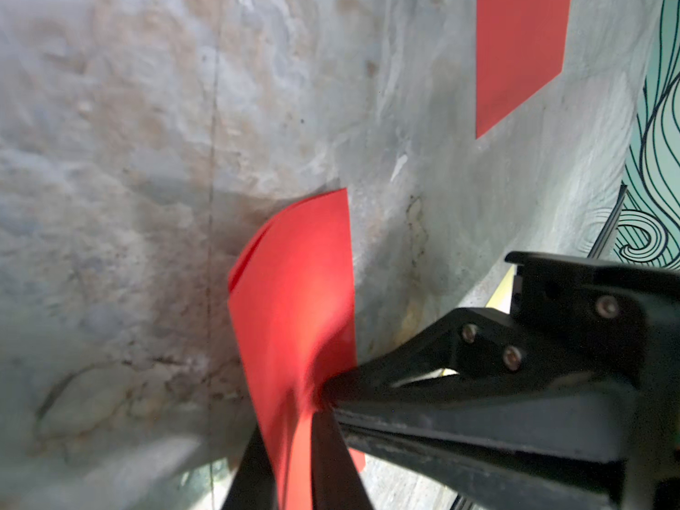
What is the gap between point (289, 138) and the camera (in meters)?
0.080

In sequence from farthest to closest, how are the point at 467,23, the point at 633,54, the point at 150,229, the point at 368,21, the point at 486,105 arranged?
the point at 633,54, the point at 486,105, the point at 467,23, the point at 368,21, the point at 150,229

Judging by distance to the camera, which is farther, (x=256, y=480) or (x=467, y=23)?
(x=467, y=23)

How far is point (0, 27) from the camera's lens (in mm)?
38

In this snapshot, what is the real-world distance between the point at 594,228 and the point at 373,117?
0.489 m

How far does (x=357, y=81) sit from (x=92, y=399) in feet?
0.332

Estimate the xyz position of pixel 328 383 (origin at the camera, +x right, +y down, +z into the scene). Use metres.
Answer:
(-0.005, 0.041, 0.107)

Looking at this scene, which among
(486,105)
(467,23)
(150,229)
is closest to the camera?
(150,229)

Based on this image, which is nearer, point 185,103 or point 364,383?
point 185,103

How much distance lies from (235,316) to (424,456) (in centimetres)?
7.0

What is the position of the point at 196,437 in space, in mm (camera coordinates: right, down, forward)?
(-38, 45, 78)

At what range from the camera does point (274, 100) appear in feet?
0.243

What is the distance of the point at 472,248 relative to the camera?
0.185 meters

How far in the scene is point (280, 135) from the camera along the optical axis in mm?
78

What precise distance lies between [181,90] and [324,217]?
0.049 metres

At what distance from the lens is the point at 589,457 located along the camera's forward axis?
99 millimetres

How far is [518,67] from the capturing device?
0.174 metres

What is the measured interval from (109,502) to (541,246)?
1.063ft

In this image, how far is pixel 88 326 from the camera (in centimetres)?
5.4

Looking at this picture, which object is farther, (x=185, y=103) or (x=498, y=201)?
(x=498, y=201)

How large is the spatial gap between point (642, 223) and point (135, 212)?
797 millimetres

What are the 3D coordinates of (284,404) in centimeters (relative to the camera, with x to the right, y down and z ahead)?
(-1.7, 4.1, 9.0)

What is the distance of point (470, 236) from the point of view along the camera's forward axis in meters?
0.179
